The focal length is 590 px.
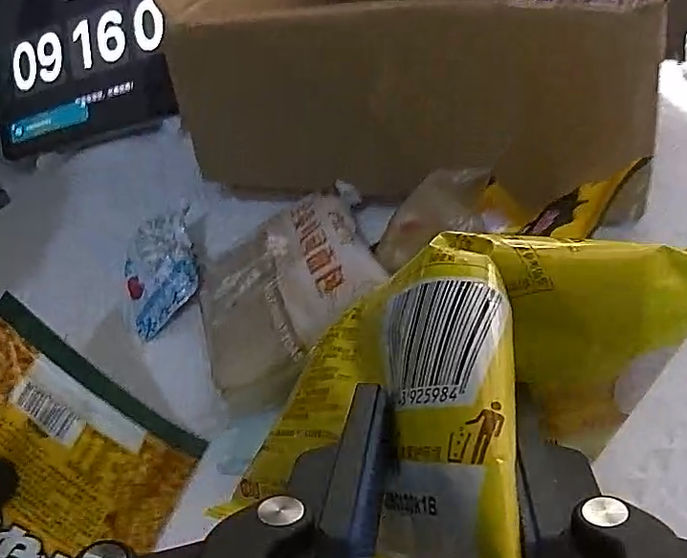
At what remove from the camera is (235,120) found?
33.1cm

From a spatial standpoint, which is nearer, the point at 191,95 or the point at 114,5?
the point at 191,95

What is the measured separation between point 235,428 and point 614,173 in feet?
0.71

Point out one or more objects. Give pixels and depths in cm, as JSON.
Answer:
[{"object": "yellow bag", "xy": [448, 374], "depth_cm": 9.4}, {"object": "box", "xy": [419, 98], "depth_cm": 27.7}]

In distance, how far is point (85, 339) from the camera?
328mm

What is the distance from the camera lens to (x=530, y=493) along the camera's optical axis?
7.8 cm

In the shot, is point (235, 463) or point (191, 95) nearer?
point (235, 463)

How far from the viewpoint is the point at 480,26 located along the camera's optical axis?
0.24 metres

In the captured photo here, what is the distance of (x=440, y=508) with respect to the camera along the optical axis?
8.6 centimetres

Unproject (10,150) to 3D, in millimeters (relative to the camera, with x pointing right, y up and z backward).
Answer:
(-326, 115, -494)

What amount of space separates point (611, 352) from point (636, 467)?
13.1 cm

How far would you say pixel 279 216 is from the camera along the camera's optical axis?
1.013 ft

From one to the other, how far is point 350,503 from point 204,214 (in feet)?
1.08

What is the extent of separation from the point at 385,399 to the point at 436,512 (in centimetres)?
2.4

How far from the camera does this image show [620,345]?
0.332 ft

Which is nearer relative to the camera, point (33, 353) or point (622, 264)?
point (622, 264)

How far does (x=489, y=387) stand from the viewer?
8.8 centimetres

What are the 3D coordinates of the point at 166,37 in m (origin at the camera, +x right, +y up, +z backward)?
(-0.105, 0.135, -0.308)
